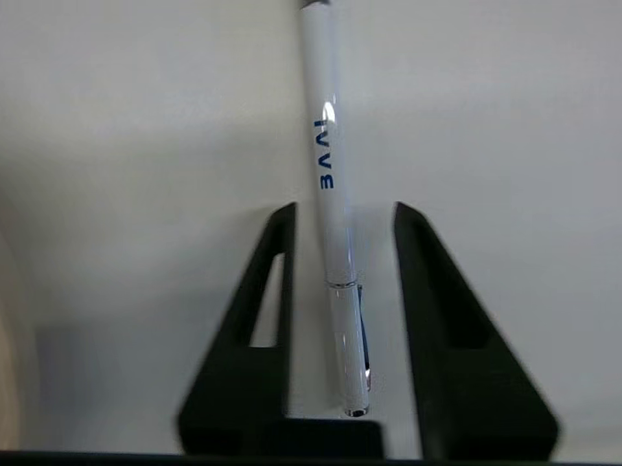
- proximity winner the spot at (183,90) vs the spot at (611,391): the spot at (183,90)
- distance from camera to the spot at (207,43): 14.8 cm
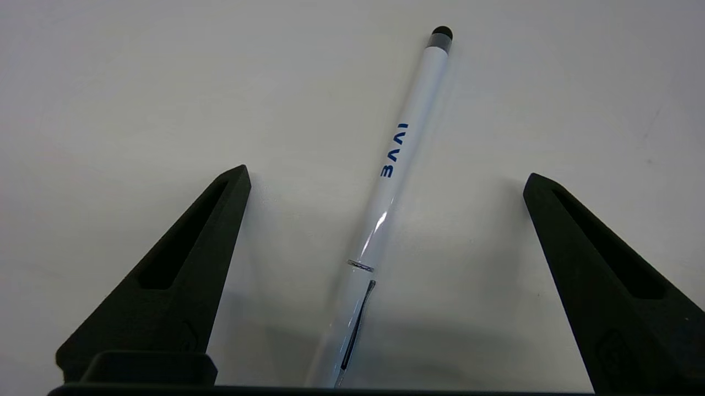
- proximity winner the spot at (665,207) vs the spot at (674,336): the spot at (674,336)
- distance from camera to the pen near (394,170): 14.3 cm
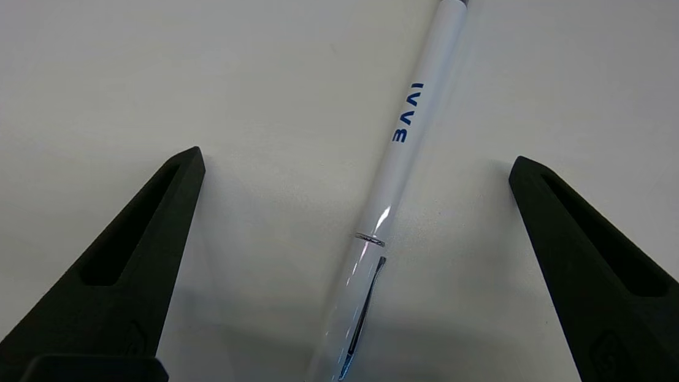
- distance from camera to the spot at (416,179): 14.5 cm
